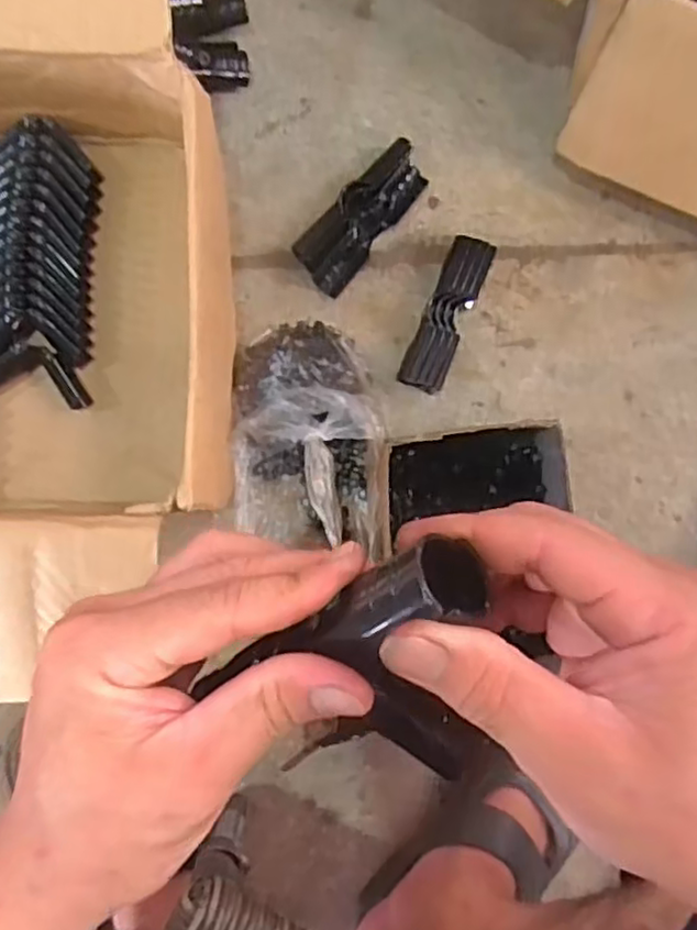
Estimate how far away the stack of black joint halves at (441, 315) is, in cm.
61.9
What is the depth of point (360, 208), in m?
0.612
